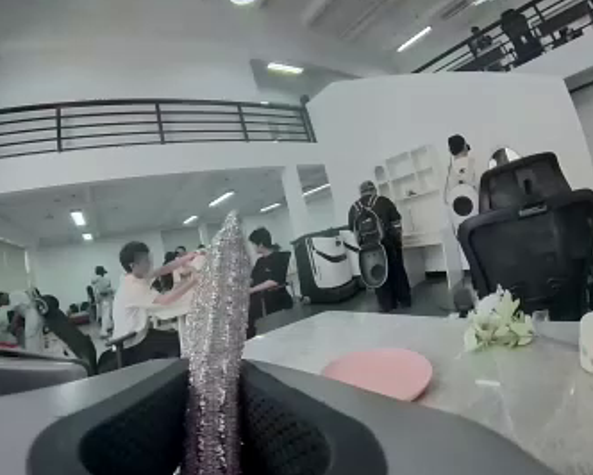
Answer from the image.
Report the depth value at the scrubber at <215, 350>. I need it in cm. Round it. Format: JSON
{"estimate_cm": 9}
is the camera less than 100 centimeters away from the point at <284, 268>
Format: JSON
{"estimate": false}
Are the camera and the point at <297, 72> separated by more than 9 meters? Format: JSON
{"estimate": false}
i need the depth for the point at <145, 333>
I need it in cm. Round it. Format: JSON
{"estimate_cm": 183}
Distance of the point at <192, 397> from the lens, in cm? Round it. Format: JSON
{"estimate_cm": 8}
